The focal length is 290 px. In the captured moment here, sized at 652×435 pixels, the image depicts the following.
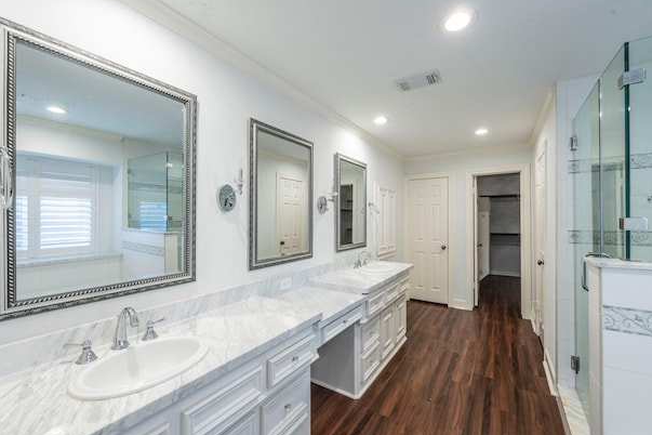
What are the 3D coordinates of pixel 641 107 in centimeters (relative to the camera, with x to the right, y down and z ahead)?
(165, -57, 149)

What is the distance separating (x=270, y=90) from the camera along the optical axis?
220cm

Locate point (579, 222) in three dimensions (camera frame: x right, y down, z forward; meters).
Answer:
(1.91, 0.04, 2.15)

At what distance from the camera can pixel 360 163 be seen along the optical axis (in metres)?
3.48

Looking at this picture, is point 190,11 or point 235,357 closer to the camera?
point 235,357

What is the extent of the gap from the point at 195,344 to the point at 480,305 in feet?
14.9

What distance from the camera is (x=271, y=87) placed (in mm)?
2206

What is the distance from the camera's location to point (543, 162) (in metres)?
2.85

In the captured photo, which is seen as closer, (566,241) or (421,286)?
(566,241)

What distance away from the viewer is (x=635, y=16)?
153 centimetres

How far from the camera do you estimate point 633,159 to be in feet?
5.05

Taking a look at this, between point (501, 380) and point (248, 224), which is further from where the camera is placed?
point (501, 380)

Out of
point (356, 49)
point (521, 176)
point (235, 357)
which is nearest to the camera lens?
point (235, 357)

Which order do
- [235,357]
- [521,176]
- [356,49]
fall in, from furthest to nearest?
1. [521,176]
2. [356,49]
3. [235,357]

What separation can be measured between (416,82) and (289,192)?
4.36ft

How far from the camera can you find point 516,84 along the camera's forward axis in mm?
2285

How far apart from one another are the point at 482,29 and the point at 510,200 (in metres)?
6.44

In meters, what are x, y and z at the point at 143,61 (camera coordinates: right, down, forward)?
(-0.92, -0.79, 1.46)

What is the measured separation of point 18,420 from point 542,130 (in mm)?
4076

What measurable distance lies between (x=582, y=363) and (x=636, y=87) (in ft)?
5.95

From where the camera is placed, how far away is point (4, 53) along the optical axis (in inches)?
41.6

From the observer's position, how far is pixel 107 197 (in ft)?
4.37

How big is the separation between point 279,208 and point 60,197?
132cm
